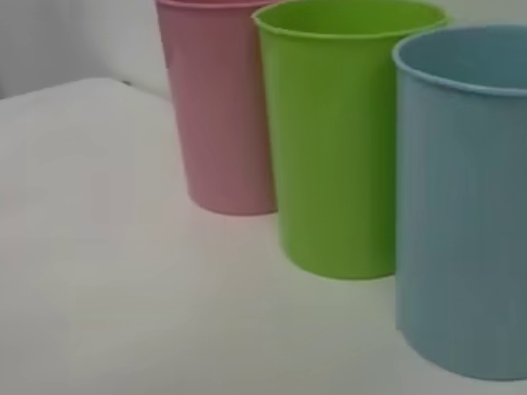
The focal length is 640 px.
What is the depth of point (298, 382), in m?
0.468
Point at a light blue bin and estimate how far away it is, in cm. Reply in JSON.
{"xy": [506, 169], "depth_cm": 38.1}
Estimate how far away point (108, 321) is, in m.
0.533
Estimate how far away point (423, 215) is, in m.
0.433
